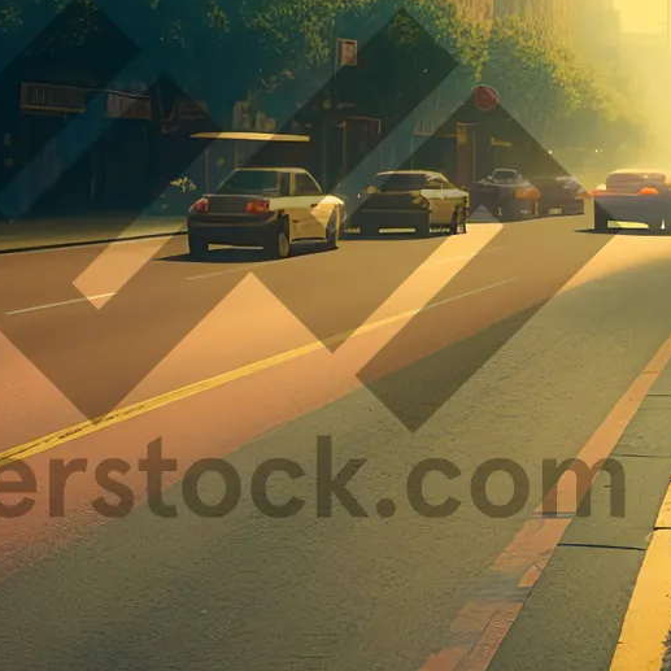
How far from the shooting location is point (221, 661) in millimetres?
5710

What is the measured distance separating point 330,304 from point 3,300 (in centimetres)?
393

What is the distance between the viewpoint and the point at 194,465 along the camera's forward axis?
936 cm

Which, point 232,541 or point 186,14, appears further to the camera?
point 186,14

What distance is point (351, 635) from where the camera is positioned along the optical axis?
608cm

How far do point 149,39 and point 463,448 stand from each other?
45.2 meters

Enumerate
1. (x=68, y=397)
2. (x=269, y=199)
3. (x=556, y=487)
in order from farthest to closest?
(x=269, y=199) → (x=68, y=397) → (x=556, y=487)

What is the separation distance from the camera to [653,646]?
5.94 metres

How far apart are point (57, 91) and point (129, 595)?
46.9 metres

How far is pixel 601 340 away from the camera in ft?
55.3

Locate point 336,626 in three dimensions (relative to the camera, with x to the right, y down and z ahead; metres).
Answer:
(0.00, 1.04, 6.19)

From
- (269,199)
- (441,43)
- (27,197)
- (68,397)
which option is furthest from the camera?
(441,43)

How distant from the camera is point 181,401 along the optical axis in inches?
465

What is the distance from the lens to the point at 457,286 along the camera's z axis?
79.4 ft

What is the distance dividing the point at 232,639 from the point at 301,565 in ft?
3.82

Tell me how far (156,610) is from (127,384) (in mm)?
6372

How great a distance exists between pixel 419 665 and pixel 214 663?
0.68m

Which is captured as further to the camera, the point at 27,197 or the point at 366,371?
the point at 27,197

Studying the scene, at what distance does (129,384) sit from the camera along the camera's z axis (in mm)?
12627

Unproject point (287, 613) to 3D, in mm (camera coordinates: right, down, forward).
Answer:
(-180, 1021, 6360)

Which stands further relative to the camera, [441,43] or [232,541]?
[441,43]

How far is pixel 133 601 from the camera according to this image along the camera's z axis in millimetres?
6452

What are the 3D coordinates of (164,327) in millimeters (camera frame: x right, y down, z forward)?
(-1708, -78, 16957)
